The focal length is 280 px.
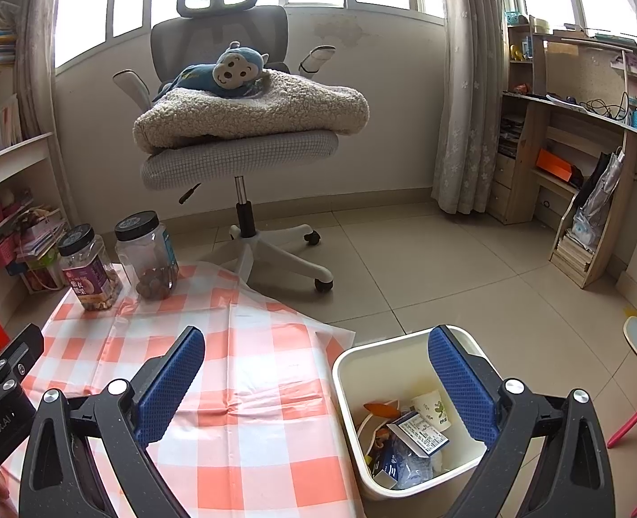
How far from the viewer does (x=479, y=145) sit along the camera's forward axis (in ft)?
3.563

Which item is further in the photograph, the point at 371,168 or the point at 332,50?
the point at 371,168

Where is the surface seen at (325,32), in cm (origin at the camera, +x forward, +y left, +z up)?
(96.7, -3.3, 105.9)

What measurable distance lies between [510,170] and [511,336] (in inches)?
36.49

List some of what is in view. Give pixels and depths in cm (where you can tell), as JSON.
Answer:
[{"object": "white wastebasket", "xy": [345, 401]}, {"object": "trash", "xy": [406, 434], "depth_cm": 39.5}, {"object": "grey office chair", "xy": [237, 157], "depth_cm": 51.0}]

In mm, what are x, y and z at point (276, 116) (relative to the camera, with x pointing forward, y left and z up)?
(514, 88, 296)

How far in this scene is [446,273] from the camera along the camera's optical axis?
0.956 meters

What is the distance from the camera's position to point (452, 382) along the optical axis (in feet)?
0.267

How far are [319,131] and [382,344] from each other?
47.7 cm

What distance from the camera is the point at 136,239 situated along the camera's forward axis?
0.421 metres

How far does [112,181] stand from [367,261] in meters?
1.307

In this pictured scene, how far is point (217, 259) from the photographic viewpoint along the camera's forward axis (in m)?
0.901

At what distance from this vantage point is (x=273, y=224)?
1346 millimetres

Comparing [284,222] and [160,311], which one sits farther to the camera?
[284,222]

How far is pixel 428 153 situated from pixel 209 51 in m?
1.223

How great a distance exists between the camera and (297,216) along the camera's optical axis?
1409 millimetres

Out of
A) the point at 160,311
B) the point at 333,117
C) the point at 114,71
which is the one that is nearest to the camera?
the point at 160,311

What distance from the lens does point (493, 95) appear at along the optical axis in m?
0.960
